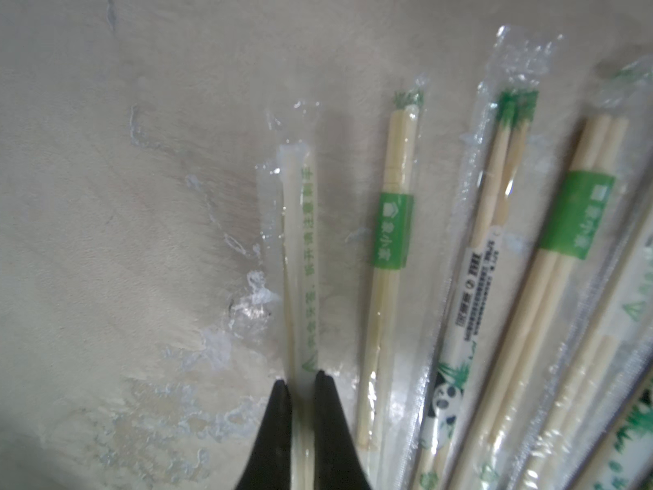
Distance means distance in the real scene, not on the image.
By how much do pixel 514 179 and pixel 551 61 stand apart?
0.04 m

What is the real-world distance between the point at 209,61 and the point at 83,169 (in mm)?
75

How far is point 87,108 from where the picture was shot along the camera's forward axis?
0.11 metres

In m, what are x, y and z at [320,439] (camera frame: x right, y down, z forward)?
(-0.002, 0.046, 0.070)

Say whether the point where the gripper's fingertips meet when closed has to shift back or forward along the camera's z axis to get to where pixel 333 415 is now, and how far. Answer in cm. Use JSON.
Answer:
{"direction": "back", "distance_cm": 2.0}

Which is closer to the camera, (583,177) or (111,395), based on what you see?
(583,177)

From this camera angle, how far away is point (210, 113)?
0.358 ft

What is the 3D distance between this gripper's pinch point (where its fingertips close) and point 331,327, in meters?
0.03

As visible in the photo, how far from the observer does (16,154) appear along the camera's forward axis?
118 mm

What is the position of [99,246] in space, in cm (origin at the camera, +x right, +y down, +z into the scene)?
(-10.8, 0.1, 12.1)

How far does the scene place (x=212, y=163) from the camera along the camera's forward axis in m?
0.11

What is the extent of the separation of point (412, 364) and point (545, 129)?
0.310 ft

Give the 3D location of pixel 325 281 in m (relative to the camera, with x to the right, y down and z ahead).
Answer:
(-0.001, 0.014, 0.114)

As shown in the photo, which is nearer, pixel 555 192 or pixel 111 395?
pixel 555 192

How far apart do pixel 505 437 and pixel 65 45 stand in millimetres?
239

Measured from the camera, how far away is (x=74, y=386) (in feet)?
0.43

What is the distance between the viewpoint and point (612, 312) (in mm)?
106

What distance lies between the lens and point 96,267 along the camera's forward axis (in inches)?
4.84

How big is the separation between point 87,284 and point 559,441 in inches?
8.31

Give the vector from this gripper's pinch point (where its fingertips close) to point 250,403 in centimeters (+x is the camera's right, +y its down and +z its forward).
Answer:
(-2.7, 2.0, 2.9)

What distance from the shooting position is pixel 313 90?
10.5 centimetres

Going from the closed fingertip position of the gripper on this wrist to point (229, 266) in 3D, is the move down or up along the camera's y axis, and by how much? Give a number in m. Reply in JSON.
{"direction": "up", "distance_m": 0.039}

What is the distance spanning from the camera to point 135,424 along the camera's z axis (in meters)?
0.13

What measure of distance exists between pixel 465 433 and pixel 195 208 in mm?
142
